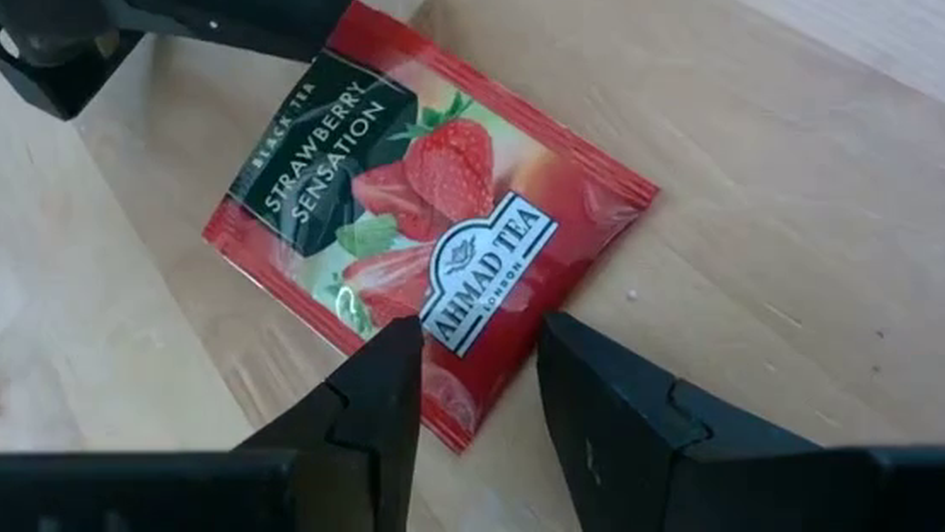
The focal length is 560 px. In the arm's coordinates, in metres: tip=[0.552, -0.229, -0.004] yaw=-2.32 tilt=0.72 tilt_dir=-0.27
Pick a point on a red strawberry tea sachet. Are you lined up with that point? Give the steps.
Red strawberry tea sachet: pixel (429, 234)
Going straight down, the gripper lands at: (475, 327)
Error right in the image ≈ -0.002 m
Error up in the image ≈ 0.015 m
Image right, in the arm's axes = (cos(yaw), sin(yaw)) = (cos(-2.32), sin(-2.32)) = (-0.681, -0.732)
Image up, in the arm's axes = (-sin(yaw), cos(yaw)) = (0.732, -0.681)
Move = error right * image right + error up * image up = -0.002 * (-0.681, -0.732) + 0.015 * (0.732, -0.681) = (0.012, -0.009) m
Goal = tip + move = (0.552, -0.229) + (0.012, -0.009) = (0.564, -0.238) m
Distance to move = sqrt(0.012^2 + (-0.009)^2) = 0.015 m
Lined up (within 0.02 m)? 0.015 < 0.02, so yes
